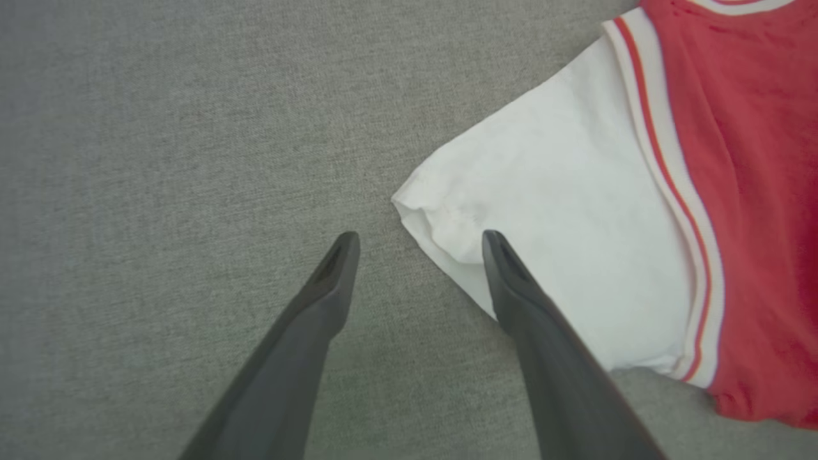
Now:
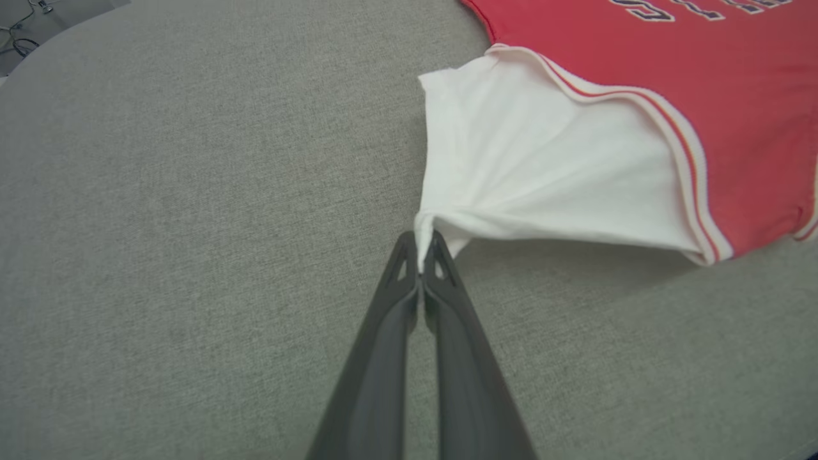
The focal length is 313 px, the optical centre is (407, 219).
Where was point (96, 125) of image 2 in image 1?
out of view
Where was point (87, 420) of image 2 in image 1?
out of view
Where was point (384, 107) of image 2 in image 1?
[262, 206]
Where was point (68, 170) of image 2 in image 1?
out of view
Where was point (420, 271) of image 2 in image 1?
moved
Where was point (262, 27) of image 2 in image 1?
[103, 17]
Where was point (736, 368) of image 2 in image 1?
out of view
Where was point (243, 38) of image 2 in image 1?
[74, 36]
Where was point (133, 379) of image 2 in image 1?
out of view
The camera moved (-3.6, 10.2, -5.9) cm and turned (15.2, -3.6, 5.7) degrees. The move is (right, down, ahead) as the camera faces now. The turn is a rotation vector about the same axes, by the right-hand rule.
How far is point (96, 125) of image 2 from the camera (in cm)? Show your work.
Match in image 1: out of view, so can't triangulate
Depth by eye ≈ 19.9 cm
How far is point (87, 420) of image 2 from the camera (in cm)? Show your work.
Match in image 1: out of view, so can't triangulate
Depth by eye ≈ 12.8 cm
